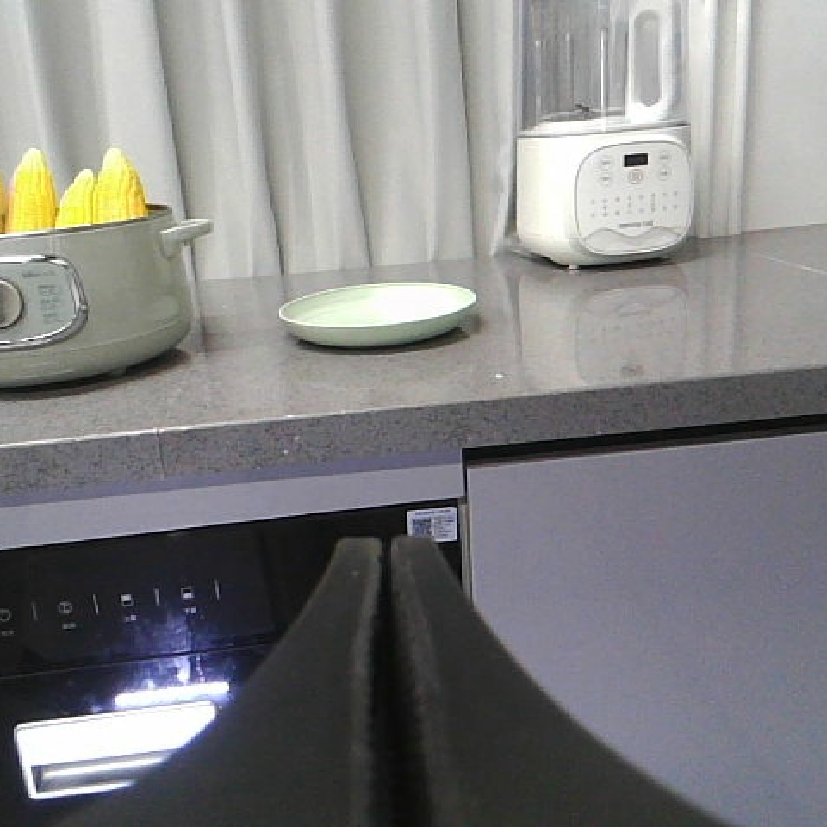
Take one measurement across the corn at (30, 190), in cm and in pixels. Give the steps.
Physical size ≈ 4.2 cm
Edges: (11, 190), (55, 190)
Size in pixels = 55 - 11 = 44 px
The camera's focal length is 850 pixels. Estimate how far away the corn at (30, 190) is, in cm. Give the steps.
Depth = focal length · physical size / size in pixels = 850 · 4.2 / 44 = 81.1 cm
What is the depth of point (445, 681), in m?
0.081
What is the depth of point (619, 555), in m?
0.712
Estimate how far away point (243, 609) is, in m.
0.702
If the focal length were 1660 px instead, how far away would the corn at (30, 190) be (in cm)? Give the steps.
Depth = focal length · physical size / size in pixels = 1660 · 4.2 / 44 = 158.5 cm
